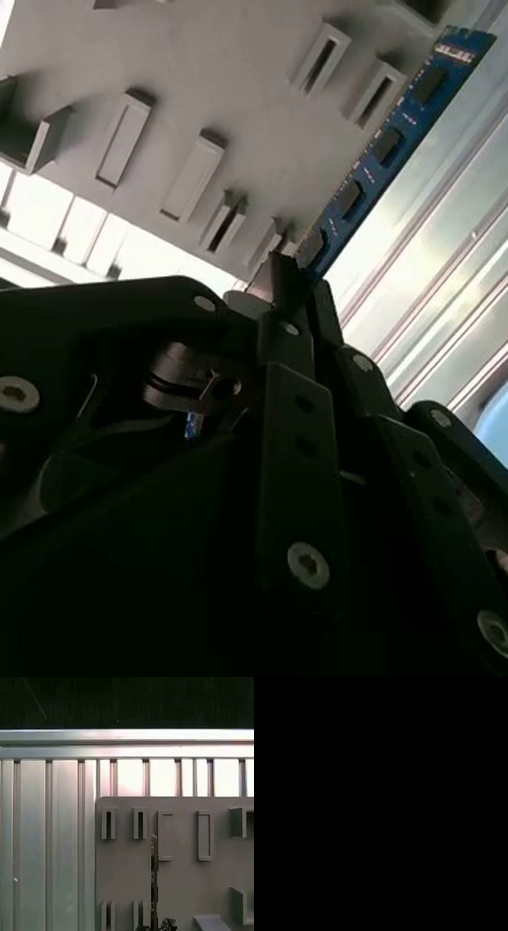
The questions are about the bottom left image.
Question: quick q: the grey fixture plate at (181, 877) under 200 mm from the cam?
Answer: no

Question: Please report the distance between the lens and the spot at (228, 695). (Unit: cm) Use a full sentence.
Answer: The spot at (228, 695) has a depth from the camera of 116.6 cm.

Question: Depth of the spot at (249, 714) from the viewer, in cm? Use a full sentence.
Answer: The estimated depth of the spot at (249, 714) from the camera is 115.9 cm.

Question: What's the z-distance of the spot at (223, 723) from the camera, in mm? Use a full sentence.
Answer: In this image, the depth of the spot at (223, 723) is roughly 1158 mm.

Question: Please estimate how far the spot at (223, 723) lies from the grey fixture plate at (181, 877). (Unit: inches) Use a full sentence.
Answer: distance from the spot at (223, 723) to the grey fixture plate at (181, 877) is roughly 37.0 in

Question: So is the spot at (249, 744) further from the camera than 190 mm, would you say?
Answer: yes

